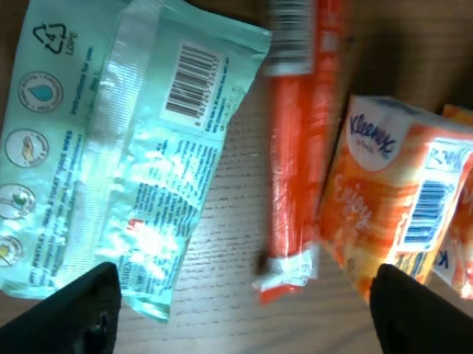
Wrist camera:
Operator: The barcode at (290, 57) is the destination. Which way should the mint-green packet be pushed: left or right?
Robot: right
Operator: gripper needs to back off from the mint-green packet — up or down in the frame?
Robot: down
